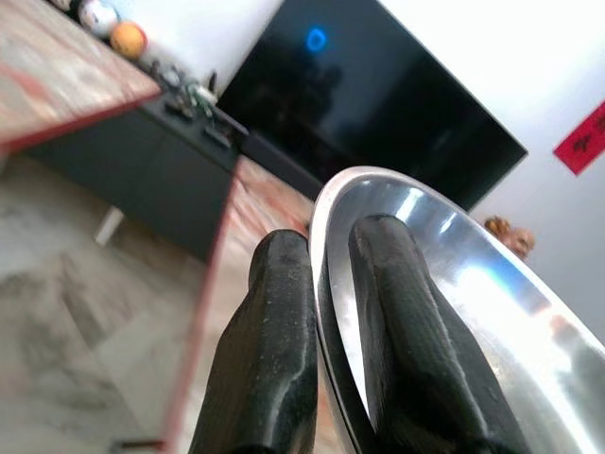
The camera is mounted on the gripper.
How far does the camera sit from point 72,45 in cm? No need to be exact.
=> 65 cm
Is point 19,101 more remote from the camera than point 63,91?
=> no
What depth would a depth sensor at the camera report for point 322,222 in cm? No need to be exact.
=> 11 cm
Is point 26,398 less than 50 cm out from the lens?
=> no
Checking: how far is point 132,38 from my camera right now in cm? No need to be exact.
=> 127 cm
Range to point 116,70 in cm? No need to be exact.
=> 70 cm
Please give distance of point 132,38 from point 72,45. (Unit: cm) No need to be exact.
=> 72 cm
